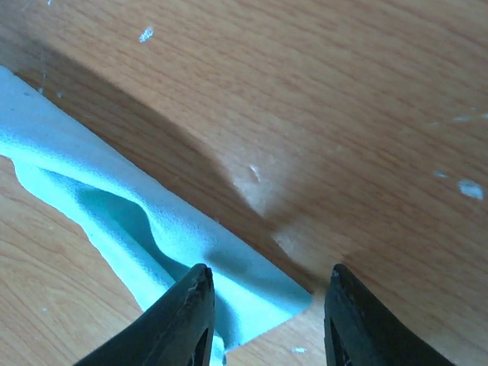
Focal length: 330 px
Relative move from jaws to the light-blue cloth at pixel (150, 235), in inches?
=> 1.6 inches left, then 0.1 inches up, then 0.6 inches forward
